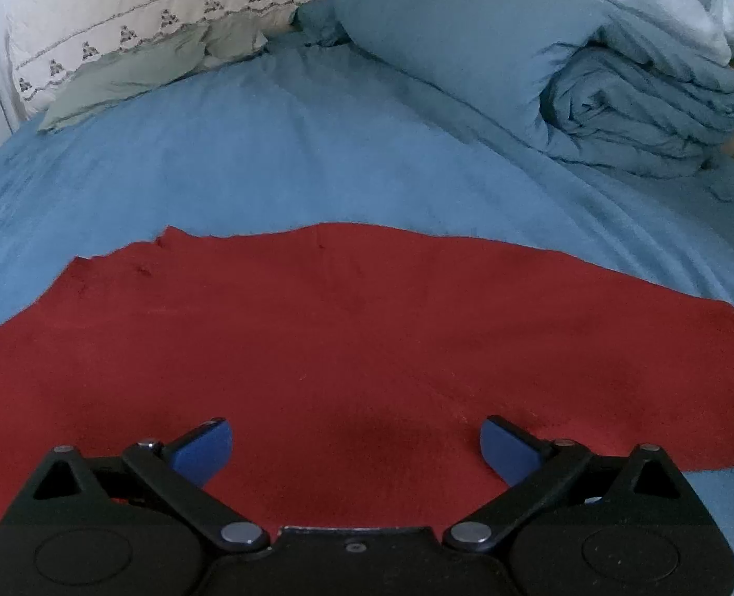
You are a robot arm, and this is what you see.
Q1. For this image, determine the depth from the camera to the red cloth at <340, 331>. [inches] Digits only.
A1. 7.6

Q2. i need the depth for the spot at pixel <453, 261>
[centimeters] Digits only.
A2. 22.8

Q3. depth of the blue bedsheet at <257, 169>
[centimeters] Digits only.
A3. 34.5

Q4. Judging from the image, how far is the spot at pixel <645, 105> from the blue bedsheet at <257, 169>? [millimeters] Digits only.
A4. 413

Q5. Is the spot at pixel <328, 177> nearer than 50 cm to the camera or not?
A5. yep

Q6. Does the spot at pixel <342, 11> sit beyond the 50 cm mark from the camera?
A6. yep

